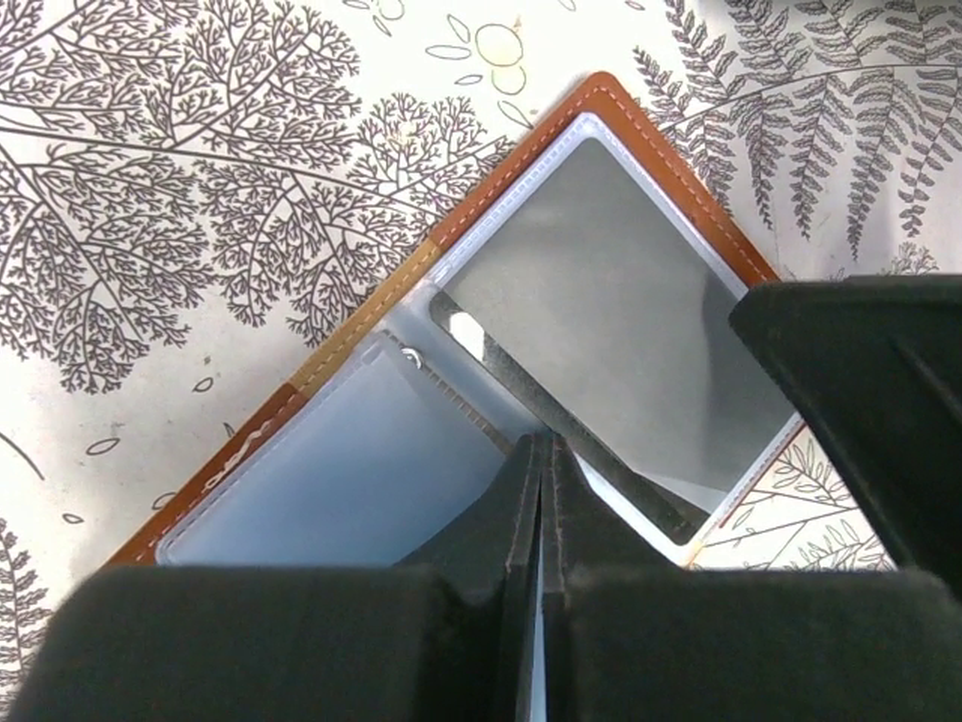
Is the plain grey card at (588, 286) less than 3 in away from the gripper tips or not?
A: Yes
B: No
A
